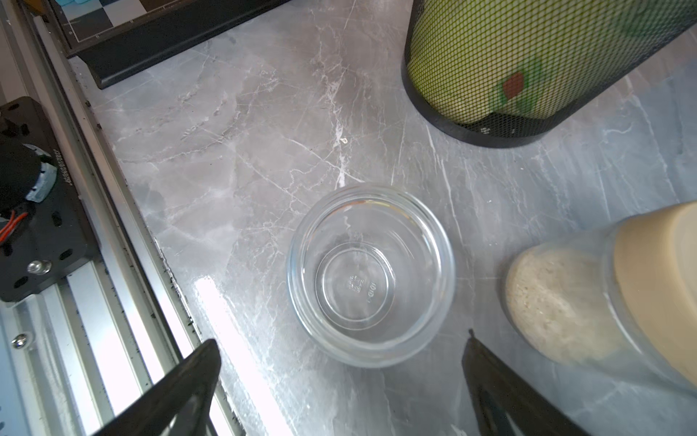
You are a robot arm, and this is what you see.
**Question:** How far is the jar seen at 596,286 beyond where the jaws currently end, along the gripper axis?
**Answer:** Approximately 3.7 cm.

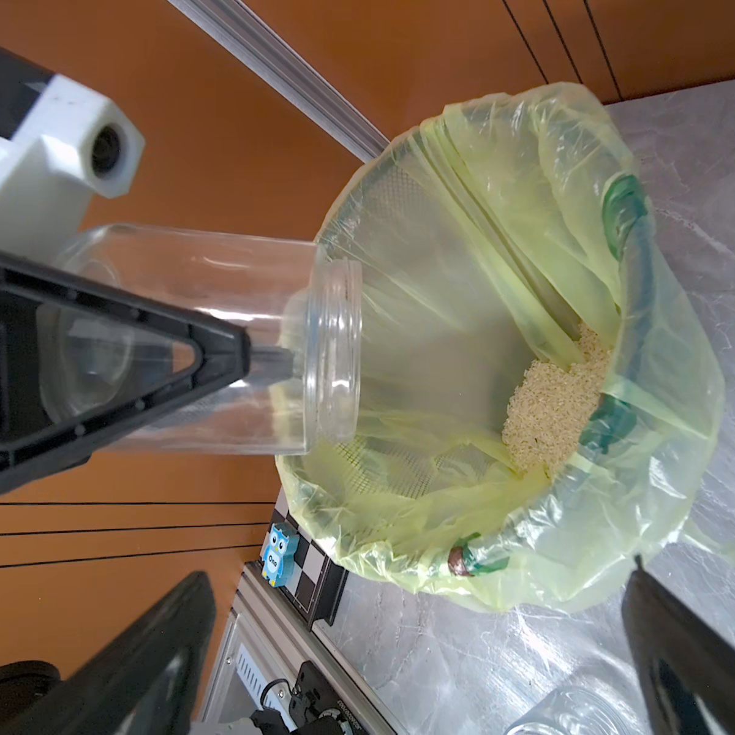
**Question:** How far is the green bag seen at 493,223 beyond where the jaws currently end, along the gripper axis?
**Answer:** Approximately 22.5 cm.

